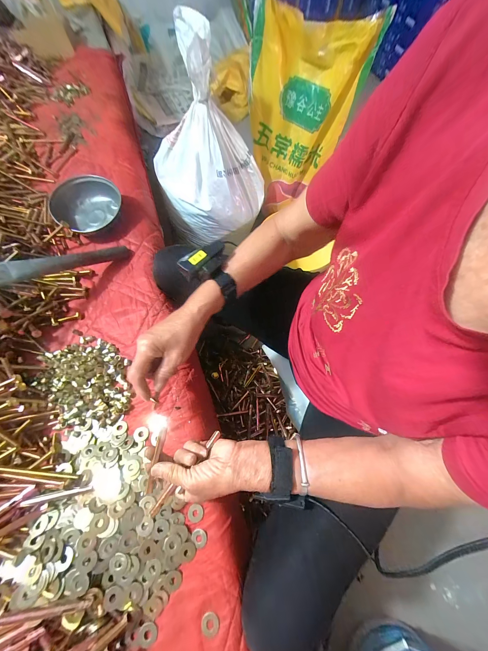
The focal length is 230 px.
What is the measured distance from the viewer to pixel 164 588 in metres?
0.281

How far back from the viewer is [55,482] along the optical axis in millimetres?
303

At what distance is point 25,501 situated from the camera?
0.289 m

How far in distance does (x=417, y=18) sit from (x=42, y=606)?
2686mm

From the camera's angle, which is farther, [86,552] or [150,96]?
[150,96]

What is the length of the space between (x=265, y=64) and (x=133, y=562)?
1.065 metres

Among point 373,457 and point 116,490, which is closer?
point 373,457

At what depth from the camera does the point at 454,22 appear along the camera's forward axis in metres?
0.152

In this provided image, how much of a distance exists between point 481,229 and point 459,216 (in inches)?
0.64

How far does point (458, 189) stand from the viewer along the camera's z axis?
0.159m

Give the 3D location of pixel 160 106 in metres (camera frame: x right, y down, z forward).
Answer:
(-0.517, -1.356, 1.493)

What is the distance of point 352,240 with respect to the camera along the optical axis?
0.271 metres

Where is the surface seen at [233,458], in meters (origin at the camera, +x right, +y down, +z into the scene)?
(-0.012, 0.168, 0.285)

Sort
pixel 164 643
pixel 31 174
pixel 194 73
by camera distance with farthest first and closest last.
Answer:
pixel 31 174 > pixel 194 73 > pixel 164 643

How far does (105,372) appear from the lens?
38.2cm

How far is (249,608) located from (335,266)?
439 mm

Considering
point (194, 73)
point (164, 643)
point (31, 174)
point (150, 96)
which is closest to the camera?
point (164, 643)

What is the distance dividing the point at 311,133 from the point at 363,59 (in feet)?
0.541

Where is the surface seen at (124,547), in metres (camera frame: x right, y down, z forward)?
(-0.152, 0.283, 0.285)

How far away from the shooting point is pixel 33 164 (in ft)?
2.030

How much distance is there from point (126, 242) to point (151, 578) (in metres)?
0.566

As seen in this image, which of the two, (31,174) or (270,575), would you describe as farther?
(31,174)

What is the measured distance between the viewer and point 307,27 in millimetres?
602
